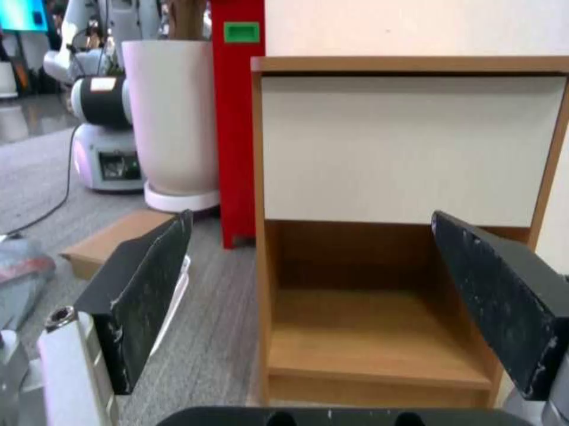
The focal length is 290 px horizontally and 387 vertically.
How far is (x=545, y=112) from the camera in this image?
0.341 metres

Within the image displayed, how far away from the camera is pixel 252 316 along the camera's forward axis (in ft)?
2.298

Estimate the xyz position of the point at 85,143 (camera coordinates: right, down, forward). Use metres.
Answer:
(-0.867, -0.229, 1.249)

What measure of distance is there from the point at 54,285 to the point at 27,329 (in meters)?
0.142

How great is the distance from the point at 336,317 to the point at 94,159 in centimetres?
120.0

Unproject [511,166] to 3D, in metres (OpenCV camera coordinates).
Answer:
(0.288, -0.045, 0.363)

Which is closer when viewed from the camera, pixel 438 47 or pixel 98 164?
pixel 438 47

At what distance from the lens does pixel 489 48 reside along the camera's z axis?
611mm

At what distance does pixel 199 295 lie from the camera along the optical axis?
75.9 cm

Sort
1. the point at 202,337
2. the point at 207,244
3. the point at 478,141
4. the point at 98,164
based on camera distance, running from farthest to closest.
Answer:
the point at 98,164
the point at 207,244
the point at 202,337
the point at 478,141

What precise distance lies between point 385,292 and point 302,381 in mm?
259

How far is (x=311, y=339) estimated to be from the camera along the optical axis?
0.541 meters

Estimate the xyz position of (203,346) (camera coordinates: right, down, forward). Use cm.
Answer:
(-17.5, 21.7, 62.2)

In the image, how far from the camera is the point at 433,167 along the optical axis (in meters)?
0.371

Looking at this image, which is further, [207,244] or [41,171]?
[41,171]

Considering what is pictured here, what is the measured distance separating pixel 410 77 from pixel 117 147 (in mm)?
1259

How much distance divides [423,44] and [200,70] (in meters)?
0.642

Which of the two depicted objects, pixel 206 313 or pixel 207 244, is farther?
pixel 207 244

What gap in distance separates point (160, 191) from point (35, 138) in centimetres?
202.1

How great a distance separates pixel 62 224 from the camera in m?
1.097

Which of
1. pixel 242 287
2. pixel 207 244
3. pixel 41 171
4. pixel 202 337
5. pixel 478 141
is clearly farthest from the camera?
pixel 41 171

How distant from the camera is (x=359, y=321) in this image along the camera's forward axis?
0.578m

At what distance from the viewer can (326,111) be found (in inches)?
14.12
